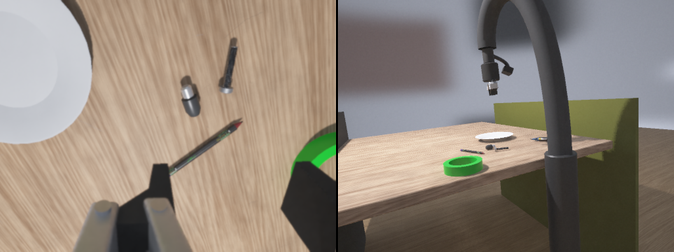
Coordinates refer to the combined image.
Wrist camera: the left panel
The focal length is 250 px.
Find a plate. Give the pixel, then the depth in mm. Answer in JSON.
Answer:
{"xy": [6, 66], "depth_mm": 248}

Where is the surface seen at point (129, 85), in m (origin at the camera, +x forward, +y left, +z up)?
(0.276, 0.044, 0.046)

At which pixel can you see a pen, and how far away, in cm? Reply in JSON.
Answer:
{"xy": [204, 147], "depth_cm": 31.3}

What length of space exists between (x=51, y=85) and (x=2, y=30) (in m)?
0.067

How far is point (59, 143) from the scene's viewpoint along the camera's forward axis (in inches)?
11.62

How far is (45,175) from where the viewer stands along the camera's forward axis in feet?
1.022

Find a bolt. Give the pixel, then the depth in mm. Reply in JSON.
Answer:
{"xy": [229, 72], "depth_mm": 274}

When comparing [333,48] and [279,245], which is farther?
[279,245]

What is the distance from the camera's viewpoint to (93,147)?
30.3 cm

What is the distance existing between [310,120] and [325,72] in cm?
5.9

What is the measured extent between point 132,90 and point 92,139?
0.258 ft

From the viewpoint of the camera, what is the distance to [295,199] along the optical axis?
9.5 centimetres

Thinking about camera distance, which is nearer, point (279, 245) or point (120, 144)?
point (120, 144)

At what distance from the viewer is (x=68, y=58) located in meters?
0.246

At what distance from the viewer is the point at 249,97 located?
0.983 feet

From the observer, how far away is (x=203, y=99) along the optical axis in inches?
11.57

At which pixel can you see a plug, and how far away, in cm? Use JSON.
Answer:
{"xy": [190, 102], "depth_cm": 27.4}

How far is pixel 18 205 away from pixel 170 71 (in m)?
0.270

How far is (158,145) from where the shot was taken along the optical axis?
312 millimetres

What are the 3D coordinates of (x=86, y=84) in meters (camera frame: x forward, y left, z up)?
(0.252, 0.084, 0.043)
